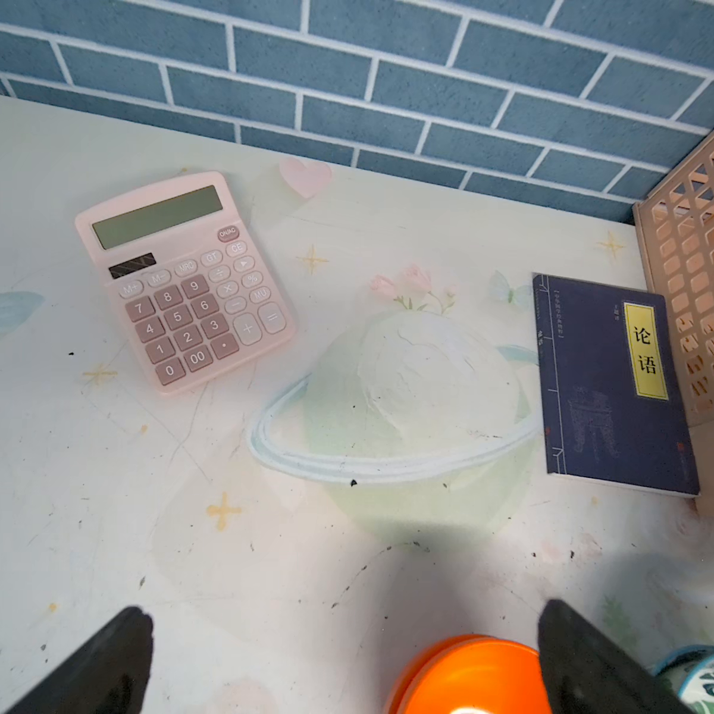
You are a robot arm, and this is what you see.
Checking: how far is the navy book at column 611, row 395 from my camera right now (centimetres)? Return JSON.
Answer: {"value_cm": 35.8}
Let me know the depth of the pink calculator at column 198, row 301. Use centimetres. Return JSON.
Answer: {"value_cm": 30.6}
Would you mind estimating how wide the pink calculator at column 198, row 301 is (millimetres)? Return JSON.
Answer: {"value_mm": 116}
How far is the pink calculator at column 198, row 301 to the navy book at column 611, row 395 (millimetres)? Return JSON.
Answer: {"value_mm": 361}
